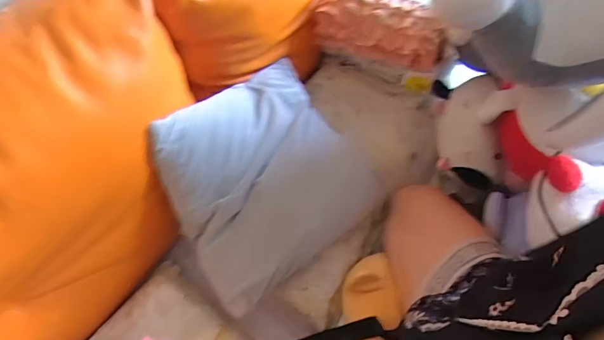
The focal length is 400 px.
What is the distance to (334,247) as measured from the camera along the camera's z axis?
0.756 metres

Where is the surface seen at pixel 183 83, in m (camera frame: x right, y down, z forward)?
(-0.217, -0.158, 0.726)

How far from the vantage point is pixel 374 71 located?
37.06 inches

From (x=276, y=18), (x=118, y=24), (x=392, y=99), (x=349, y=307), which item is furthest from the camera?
(x=392, y=99)

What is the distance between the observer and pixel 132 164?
1.999 ft

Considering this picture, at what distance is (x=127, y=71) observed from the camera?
1.894 feet

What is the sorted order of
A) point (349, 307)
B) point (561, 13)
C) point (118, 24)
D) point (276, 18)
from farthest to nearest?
point (276, 18), point (349, 307), point (118, 24), point (561, 13)

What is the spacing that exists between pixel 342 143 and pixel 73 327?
586 mm

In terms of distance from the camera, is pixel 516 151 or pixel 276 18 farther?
pixel 276 18

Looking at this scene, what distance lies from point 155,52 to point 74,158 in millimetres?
200

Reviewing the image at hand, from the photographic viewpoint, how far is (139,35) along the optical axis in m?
0.575

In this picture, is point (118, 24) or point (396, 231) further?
point (396, 231)

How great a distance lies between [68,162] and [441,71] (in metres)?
0.694

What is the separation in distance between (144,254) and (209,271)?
129 millimetres

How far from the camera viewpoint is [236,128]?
0.698m

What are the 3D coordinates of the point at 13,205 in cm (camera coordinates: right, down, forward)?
(-36.5, 4.4, 50.2)

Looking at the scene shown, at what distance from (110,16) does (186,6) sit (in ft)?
0.440

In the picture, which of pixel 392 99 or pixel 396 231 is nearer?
pixel 396 231

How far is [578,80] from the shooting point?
52.5cm

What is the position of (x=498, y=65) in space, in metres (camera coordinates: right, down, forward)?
(0.263, -0.140, 0.532)

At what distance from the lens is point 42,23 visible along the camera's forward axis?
20.77 inches

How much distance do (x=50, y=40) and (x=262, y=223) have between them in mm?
414

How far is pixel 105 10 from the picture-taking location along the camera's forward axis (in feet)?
1.811
